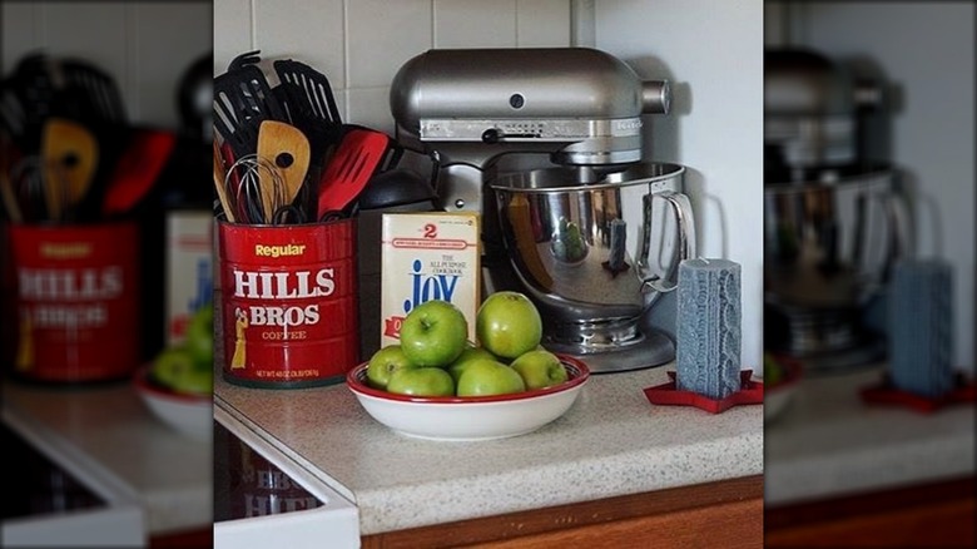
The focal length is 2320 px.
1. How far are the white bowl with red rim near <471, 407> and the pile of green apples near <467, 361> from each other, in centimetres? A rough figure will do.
7 centimetres
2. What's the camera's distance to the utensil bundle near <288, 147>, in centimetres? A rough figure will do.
239 centimetres
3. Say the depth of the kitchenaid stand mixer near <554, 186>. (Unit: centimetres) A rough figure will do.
254 centimetres
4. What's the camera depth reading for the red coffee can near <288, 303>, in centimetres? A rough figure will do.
245 centimetres
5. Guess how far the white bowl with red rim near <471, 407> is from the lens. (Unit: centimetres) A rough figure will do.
249 centimetres
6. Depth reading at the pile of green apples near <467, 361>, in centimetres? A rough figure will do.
255 centimetres
